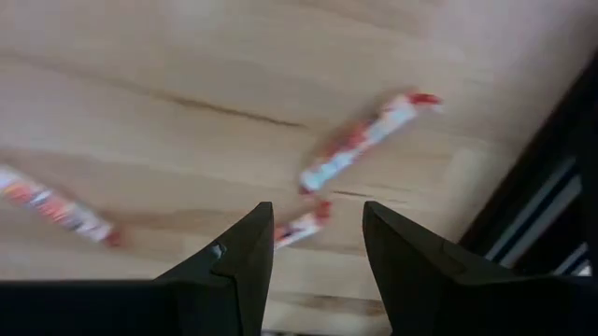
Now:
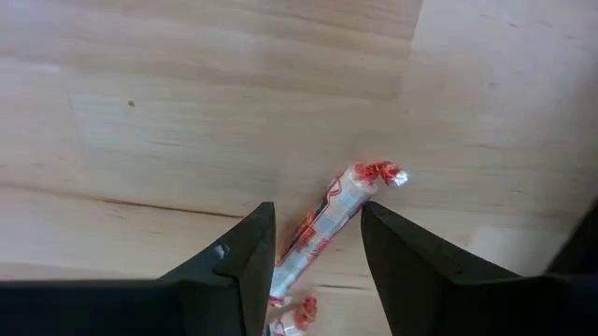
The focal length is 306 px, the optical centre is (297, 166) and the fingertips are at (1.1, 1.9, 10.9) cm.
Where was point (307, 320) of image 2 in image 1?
[324, 219]
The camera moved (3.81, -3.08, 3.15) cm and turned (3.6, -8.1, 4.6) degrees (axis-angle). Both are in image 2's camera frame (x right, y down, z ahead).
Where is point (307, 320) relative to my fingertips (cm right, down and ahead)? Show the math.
In image 1: (324, 219)
Lens distortion: small
Without the rotation = (324, 219) rotated by (-3.6, 8.1, -4.6) degrees = (374, 236)
Shift in y = 236 − 320 = -84 px
Pixels from centre = 236 − 166 = 70 px
Depth = (focal length × move down − pixels from centre × move ahead) ÷ shift = (306 × (-3.08) − 70 × 3.15) ÷ (-84) = (-942.48 − 220.5) ÷ (-84) = -1162.98 ÷ (-84) = 13.8 cm
Right of the camera = (x − centre x) × depth ÷ focal length = (307 − 297) × 13.8 ÷ 306 = 0.5 cm
Down from the camera = (y − centre y) × depth ÷ focal length = (320 − 166) × 13.8 ÷ 306 = 6.9 cm
Offset = (right, down, depth) − fingertips = (0.5, 6.9, 13.8) − (1.1, 1.9, 10.9) = (-0.6, 5.0, 2.9) cm
Would closing now pinch that exact spot? no
